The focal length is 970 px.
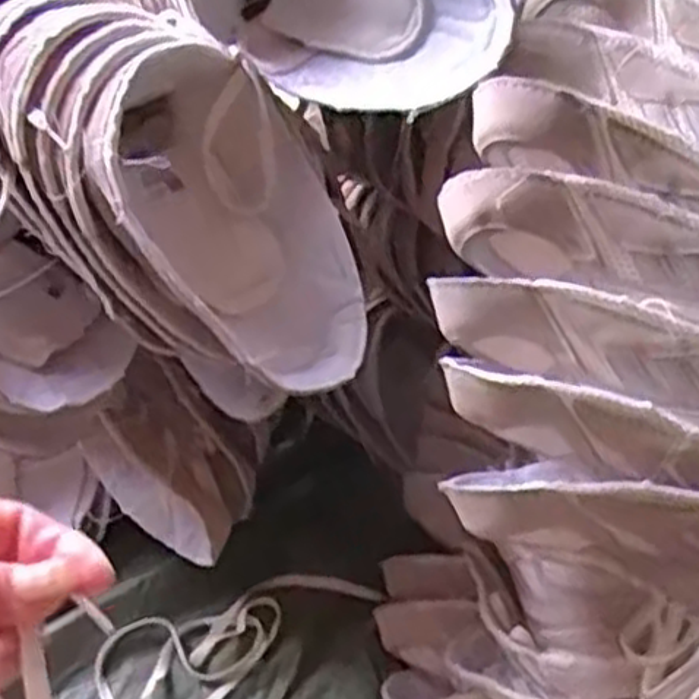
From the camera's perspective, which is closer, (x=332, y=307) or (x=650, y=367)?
(x=650, y=367)

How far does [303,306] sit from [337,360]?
0.043m

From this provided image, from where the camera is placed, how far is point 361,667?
2.747 feet

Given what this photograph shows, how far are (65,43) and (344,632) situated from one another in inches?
21.30

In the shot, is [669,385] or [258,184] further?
[258,184]

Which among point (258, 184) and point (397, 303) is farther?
point (397, 303)

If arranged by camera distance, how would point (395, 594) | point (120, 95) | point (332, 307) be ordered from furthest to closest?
point (395, 594)
point (332, 307)
point (120, 95)

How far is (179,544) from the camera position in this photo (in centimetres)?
83.9

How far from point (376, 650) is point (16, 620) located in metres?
0.592

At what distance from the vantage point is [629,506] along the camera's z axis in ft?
1.588

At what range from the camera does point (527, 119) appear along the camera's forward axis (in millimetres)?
513

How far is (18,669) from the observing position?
291mm

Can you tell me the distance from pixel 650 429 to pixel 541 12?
26.3cm

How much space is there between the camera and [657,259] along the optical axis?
494 millimetres

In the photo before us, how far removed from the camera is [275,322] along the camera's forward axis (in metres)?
0.618

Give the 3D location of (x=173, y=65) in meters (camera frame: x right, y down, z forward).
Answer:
(-0.111, -0.178, 0.602)

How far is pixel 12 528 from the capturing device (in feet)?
1.059

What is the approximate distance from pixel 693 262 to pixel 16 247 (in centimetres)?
49.8

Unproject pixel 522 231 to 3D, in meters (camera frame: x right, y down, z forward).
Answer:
(0.093, -0.063, 0.514)

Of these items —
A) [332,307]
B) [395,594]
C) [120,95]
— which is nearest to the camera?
[120,95]

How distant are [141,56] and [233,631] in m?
0.498

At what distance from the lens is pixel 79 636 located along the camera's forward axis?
0.827 metres

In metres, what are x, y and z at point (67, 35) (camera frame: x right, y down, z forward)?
(-0.171, -0.190, 0.582)
